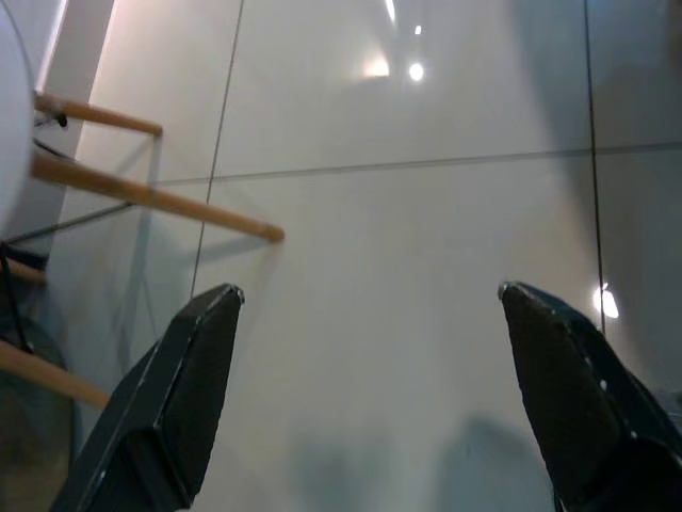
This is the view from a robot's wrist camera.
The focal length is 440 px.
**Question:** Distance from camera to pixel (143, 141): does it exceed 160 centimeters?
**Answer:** nope

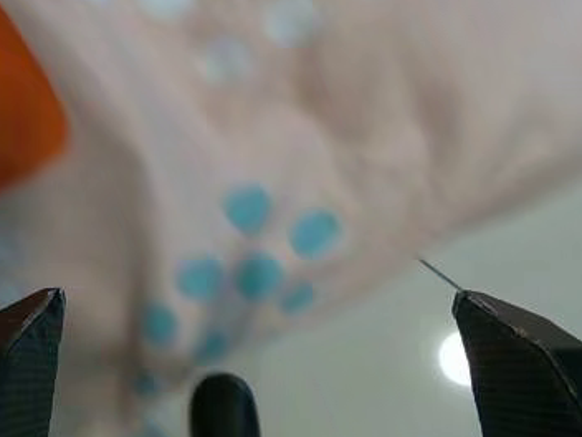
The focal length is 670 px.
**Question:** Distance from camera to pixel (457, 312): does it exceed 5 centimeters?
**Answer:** yep

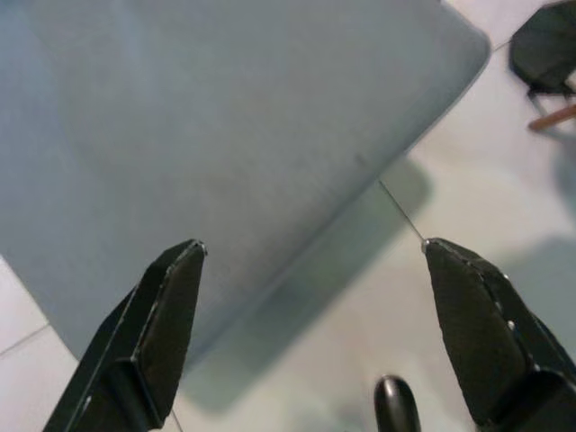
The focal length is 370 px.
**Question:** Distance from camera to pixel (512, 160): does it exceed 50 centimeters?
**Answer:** yep

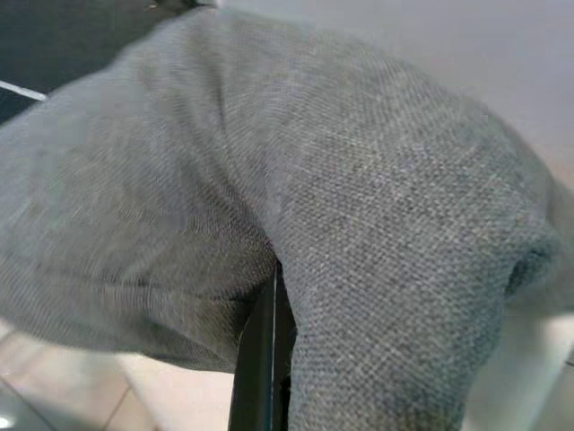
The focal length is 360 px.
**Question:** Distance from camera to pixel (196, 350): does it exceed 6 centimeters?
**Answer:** yep

